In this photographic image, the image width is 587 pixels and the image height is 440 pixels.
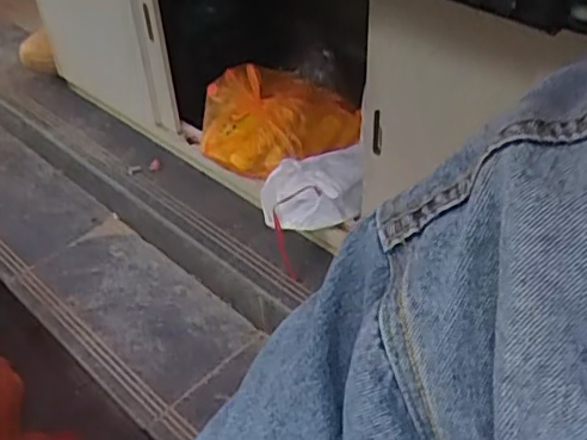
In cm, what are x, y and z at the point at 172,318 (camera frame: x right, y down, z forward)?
(-29.8, 24.4, 167.5)

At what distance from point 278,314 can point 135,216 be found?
49.0cm

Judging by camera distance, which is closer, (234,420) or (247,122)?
(234,420)

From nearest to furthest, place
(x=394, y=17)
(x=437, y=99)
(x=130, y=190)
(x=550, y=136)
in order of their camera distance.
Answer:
(x=550, y=136)
(x=394, y=17)
(x=437, y=99)
(x=130, y=190)

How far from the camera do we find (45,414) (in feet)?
4.752

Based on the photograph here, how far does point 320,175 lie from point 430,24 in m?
0.427

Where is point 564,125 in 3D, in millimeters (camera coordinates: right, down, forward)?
(81, -28, 207)

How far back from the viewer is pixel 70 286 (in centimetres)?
173.5

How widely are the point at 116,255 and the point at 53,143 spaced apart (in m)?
0.360

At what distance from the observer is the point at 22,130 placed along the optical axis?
1.942m

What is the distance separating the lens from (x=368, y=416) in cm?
21.9

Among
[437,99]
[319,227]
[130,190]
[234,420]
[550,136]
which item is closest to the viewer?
[550,136]

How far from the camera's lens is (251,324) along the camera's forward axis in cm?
165.8

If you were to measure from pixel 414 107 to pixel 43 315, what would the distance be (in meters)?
1.013

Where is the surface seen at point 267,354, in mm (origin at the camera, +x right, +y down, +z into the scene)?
(-11, 58, 296)

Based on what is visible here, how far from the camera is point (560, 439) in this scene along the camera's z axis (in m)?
0.188

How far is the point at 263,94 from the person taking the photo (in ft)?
5.912

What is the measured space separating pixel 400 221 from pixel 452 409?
2.59 inches

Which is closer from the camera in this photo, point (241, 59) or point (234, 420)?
point (234, 420)

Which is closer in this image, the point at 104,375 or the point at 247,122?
the point at 104,375

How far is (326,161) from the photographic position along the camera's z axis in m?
1.549

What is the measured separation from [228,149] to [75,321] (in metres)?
0.566

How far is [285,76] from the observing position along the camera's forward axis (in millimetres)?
1884
